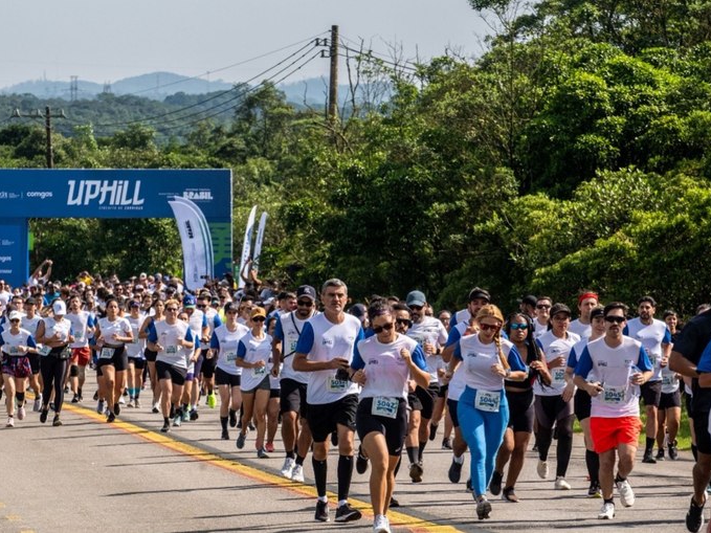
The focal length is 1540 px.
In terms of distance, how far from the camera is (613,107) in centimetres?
3188

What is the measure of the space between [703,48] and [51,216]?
20073 mm

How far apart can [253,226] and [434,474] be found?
3095cm

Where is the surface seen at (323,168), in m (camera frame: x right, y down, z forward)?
(-0.95, -2.88, 45.12)

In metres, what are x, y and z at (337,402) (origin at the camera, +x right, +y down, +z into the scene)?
(-0.15, 1.11, 12.61)

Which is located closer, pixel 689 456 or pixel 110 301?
pixel 689 456

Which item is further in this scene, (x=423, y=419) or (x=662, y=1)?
(x=662, y=1)

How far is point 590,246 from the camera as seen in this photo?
1049 inches

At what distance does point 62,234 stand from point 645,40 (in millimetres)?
34749

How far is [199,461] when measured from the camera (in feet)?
56.5

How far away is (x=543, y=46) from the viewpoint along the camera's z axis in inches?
1456

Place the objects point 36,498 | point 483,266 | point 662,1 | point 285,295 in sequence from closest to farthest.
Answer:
point 36,498 < point 285,295 < point 483,266 < point 662,1

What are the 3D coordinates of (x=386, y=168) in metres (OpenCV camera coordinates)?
(0.74, -2.31, 36.19)

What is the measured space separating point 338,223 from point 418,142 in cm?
292

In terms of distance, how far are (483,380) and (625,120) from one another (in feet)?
65.0

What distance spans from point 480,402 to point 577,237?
14983mm

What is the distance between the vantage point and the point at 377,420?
38.2 ft

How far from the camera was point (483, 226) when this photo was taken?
31.7 metres

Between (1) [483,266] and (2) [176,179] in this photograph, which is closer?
(1) [483,266]

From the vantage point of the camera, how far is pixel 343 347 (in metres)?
12.7

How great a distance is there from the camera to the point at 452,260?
35284 millimetres

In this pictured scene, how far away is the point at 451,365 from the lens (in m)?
13.5

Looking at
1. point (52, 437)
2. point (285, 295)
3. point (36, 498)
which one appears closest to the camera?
point (36, 498)
